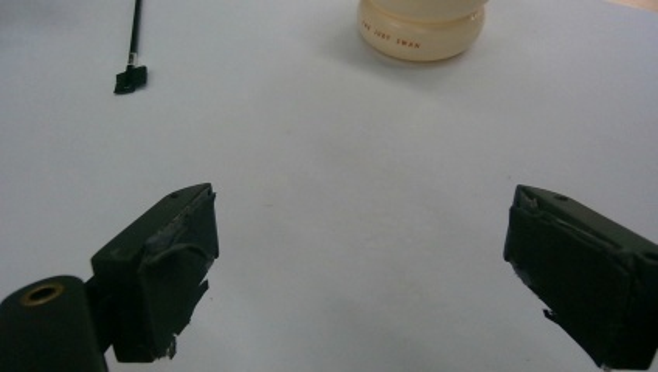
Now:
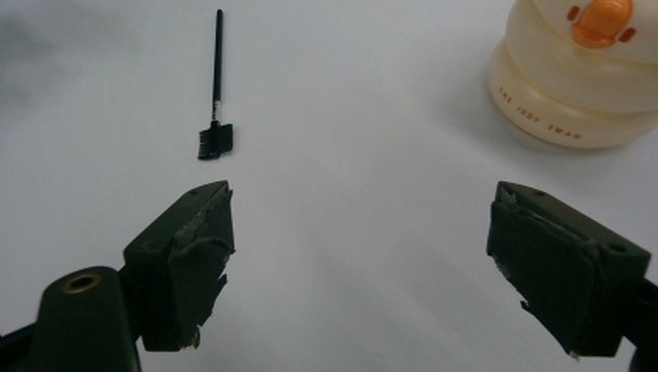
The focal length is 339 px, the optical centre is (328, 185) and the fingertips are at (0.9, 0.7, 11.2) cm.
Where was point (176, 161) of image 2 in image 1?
[93, 95]
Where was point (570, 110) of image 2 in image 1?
[417, 29]
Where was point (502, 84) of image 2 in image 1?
[363, 17]
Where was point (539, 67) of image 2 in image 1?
out of view
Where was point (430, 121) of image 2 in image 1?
[315, 56]
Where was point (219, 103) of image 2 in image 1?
[135, 53]
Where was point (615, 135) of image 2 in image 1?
[456, 43]
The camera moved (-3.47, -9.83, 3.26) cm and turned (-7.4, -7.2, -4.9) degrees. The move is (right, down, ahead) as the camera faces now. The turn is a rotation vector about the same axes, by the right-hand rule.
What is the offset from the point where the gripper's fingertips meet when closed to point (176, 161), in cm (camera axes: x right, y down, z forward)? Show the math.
Same point in image 1: (93, 95)
Lens distortion: small
With the camera's turn undone = (93, 95) rotated by (7.4, 7.2, 4.9) degrees = (152, 37)
Parallax in y = 37 - 161 = -124 px
Pixels from centre = 37 - 185 = -148 px
Depth = (focal length * move down - pixels from centre * move ahead) / parallax = (339 * (-9.83) - (-148) * 3.26) / (-124) = (-3332.37 - (-482.48)) / (-124) = -2849.89 / (-124) = 23.0 cm
Right of the camera = (x - centre x) * depth / focal length = (176 - 328) * 23.0 / 339 = -10.3 cm
Down from the camera = (y - centre y) * depth / focal length = (161 - 185) * 23.0 / 339 = -1.6 cm
Offset = (right, down, depth) - fingertips = (-10.3, -1.6, 23.0) - (0.9, 0.7, 11.2) = (-11.2, -2.3, 11.8) cm
Is that point where the fingertips would close? no
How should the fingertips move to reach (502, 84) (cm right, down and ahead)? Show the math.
Same point in image 1: (363, 17)
Lens distortion: small
With the camera's turn undone = (363, 17) rotated by (7.4, 7.2, 4.9) degrees = (429, -41)
Parallax in y = -41 - 84 = -125 px
Pixels from centre = -41 - 185 = -226 px
Depth = (focal length * move down - pixels from centre * move ahead) / parallax = (339 * (-9.83) - (-226) * 3.26) / (-125) = (-3332.37 - (-736.76)) / (-125) = -2595.61 / (-125) = 20.8 cm
Right of the camera = (x - centre x) * depth / focal length = (502 - 328) * 20.8 / 339 = 10.7 cm
Down from the camera = (y - centre y) * depth / focal length = (84 - 185) * 20.8 / 339 = -6.2 cm
Offset = (right, down, depth) - fingertips = (10.7, -6.2, 20.8) - (0.9, 0.7, 11.2) = (9.8, -6.9, 9.6) cm
Is that point where the fingertips would close? no
